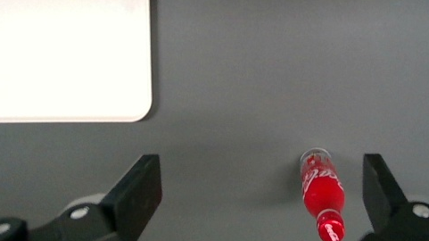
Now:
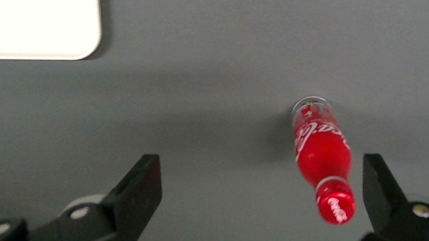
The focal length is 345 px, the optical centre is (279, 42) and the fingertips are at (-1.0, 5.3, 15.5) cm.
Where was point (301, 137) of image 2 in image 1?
[307, 181]
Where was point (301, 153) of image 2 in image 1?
[306, 193]
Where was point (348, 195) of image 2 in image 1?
[339, 222]
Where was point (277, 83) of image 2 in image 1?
[288, 138]
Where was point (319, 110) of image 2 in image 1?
[321, 159]
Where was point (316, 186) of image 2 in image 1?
[317, 216]
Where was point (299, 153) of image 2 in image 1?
[305, 193]
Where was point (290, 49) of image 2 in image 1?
[297, 111]
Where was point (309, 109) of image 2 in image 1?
[313, 158]
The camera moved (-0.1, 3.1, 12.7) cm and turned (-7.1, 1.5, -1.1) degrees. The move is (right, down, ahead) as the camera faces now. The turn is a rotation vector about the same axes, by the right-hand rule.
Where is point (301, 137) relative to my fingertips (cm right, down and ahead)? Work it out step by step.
In image 1: (307, 181)
Lens distortion: small
Corrected for the turn = (307, 181) rotated by (7.1, -1.5, 1.1) degrees = (295, 134)
Shift in x = 295 - 301 = -6 px, too small to triangulate
Depth ≈ 32.8 cm
Right of the camera = (x - centre x) * depth / focal length = (301 - 279) * 32.8 / 345 = 2.1 cm
Down from the camera = (y - centre y) * depth / focal length = (137 - 42) * 32.8 / 345 = 9.0 cm
From the fingertips = (right, down, depth) - fingertips = (2.1, 9.0, 32.8) - (-1.0, 5.3, 15.5) = (3.1, 3.7, 17.3) cm
Is that point where the fingertips would close? no
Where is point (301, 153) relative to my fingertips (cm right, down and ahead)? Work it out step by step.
In image 1: (306, 193)
Lens distortion: small
Corrected for the turn = (306, 193) rotated by (7.1, -1.5, 1.1) degrees = (294, 145)
Shift in y = 145 - 153 = -8 px, too small to triangulate
Depth ≈ 31.1 cm
Right of the camera = (x - centre x) * depth / focal length = (301 - 279) * 31.1 / 345 = 2.0 cm
Down from the camera = (y - centre y) * depth / focal length = (153 - 42) * 31.1 / 345 = 10.0 cm
From the fingertips = (right, down, depth) - fingertips = (2.0, 10.0, 31.1) - (-1.0, 5.3, 15.5) = (3.0, 4.7, 15.6) cm
Is that point where the fingertips would close? no
